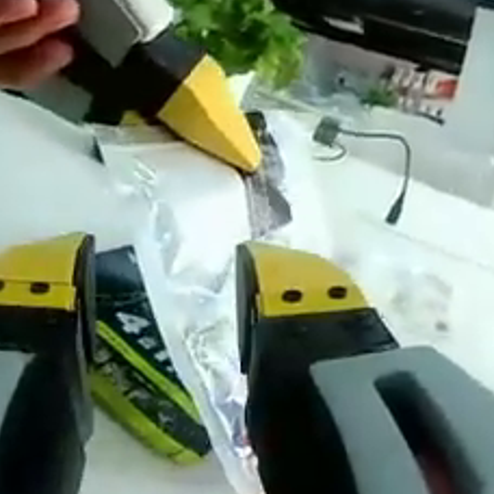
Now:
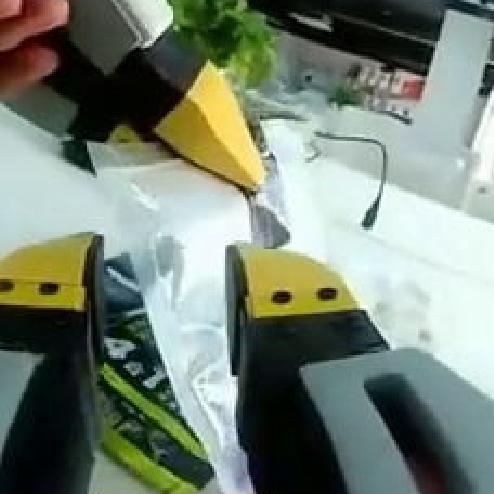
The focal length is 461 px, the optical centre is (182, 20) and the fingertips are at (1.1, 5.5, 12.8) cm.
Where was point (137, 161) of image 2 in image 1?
[140, 141]
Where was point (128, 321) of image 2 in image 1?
[142, 301]
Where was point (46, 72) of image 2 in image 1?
[61, 64]
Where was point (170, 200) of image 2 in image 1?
[169, 175]
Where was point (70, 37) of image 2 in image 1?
[81, 34]
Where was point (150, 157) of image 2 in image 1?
[153, 138]
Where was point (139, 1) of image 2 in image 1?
[140, 1]
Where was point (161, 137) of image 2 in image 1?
[164, 121]
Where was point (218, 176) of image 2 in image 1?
[217, 158]
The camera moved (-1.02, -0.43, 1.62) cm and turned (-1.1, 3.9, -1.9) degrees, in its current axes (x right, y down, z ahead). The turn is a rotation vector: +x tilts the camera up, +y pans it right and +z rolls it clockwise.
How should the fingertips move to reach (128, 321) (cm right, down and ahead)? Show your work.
In image 1: (142, 301)
Lens distortion: too large to triangulate
Depth by eye ≈ 18.4 cm
Right of the camera ≈ -2.6 cm
Down from the camera ≈ 14.3 cm
From the fingertips = (right, down, depth) - fingertips = (-2.6, 14.3, 18.4) - (1.1, 5.5, 12.8) = (-3.7, 8.8, 5.6) cm
Between the fingers? no
